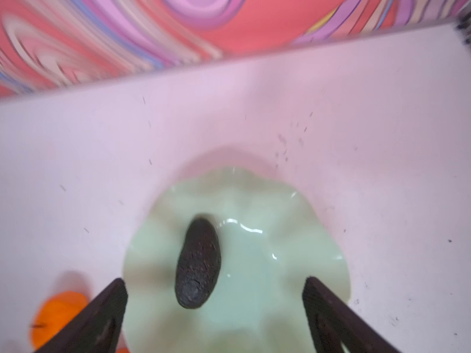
hey, in this photo is the orange seen at [63, 305] on the left or right side of the dark bumpy avocado?

left

In the direction the gripper is pointing, would moving 0.11 m take the fingertips beyond the orange seen at [63, 305]? Answer yes or no.

Yes.

Gripper should avoid the orange seen at [63, 305]. Up or down in the image?

up

